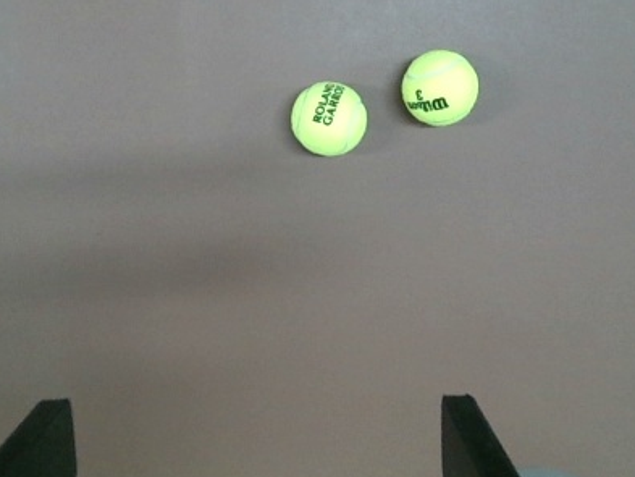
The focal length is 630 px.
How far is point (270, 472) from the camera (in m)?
0.675
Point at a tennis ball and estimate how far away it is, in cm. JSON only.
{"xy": [330, 113], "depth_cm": 54.7}
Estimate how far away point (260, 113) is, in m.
0.609
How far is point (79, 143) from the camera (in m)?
0.616
